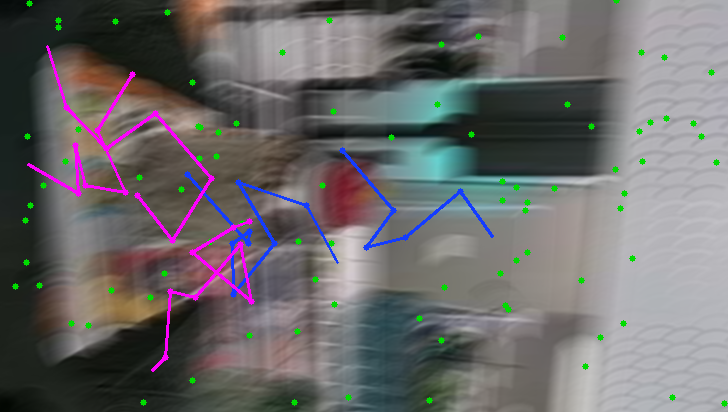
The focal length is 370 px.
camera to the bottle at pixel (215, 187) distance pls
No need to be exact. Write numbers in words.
nineteen centimetres
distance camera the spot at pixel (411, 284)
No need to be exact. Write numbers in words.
two hundred fourteen centimetres
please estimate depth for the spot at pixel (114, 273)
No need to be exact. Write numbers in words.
forty centimetres
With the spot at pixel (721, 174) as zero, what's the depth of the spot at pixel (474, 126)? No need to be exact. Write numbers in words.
eighty-nine centimetres
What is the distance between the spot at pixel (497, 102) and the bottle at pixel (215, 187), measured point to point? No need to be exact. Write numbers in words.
one hundred twenty-five centimetres
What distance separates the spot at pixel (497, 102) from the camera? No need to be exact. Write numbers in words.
one hundred twenty-six centimetres
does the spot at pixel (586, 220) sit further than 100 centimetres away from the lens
yes
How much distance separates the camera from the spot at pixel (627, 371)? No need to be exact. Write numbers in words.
thirty-eight centimetres
